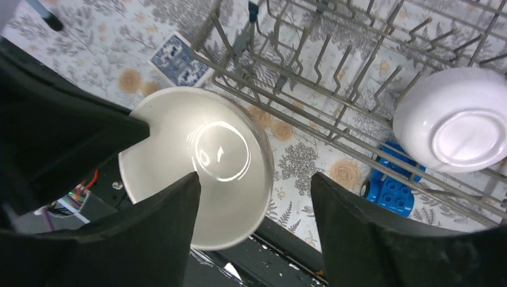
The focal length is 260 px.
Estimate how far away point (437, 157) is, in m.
0.249
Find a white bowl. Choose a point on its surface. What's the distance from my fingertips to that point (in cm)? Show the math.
Where the fingertips would meet: at (254, 178), depth ≈ 14.9 cm
White bowl: at (449, 119), depth ≈ 23.2 cm
Forward = object depth - fingertip depth = 23.2 - 14.9 = 8.3 cm
Right of the fingertips ≈ 17.7 cm
Down from the fingertips ≈ -4.2 cm
Straight-line distance = sqrt(forward^2 + right^2 + down^2) = sqrt(8.3^2 + 17.7^2 + (-4.2)^2) = 20.0 cm
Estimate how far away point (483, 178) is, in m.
0.335
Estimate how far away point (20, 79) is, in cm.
10.4
